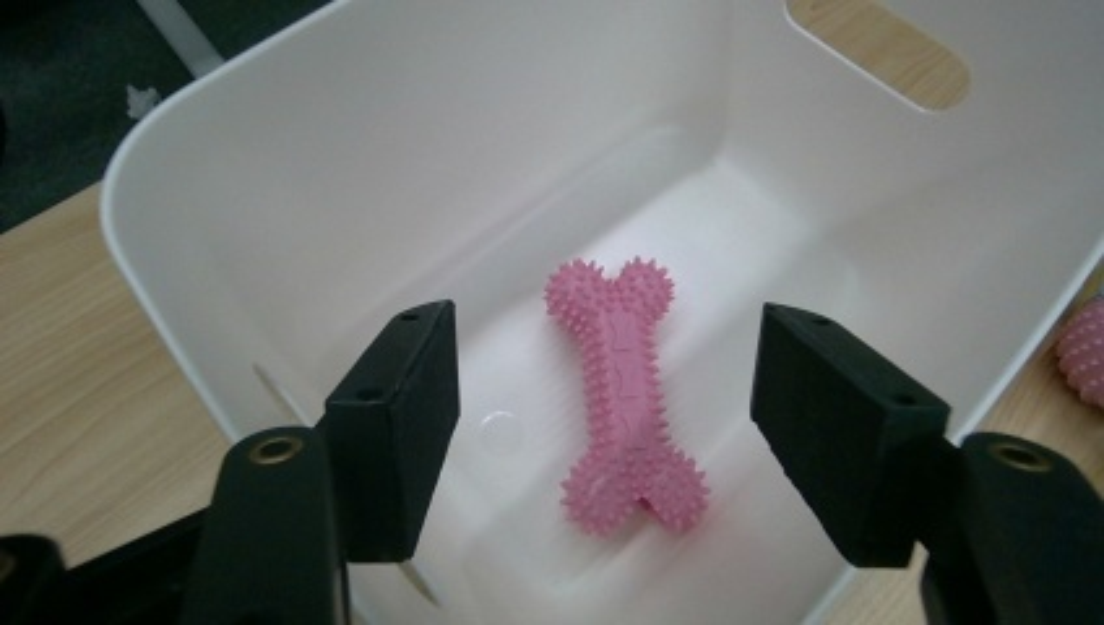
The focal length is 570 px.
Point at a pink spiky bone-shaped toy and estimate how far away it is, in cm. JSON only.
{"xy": [631, 472], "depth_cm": 22.2}
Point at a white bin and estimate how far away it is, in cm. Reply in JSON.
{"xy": [438, 147], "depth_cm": 22.7}
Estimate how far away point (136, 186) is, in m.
0.131
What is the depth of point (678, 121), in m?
0.312
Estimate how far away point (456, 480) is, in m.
0.244
